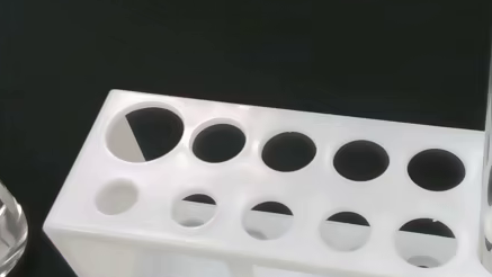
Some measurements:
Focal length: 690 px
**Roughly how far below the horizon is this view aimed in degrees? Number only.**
49

